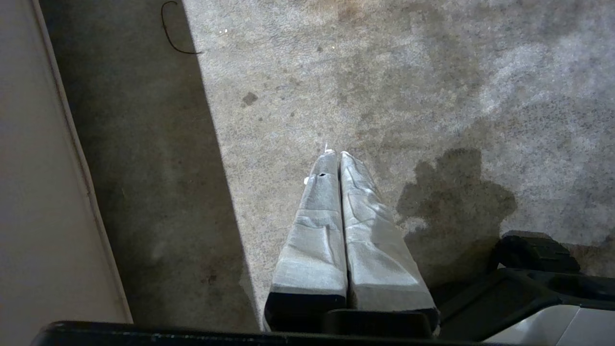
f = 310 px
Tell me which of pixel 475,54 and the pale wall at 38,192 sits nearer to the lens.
pale wall at 38,192
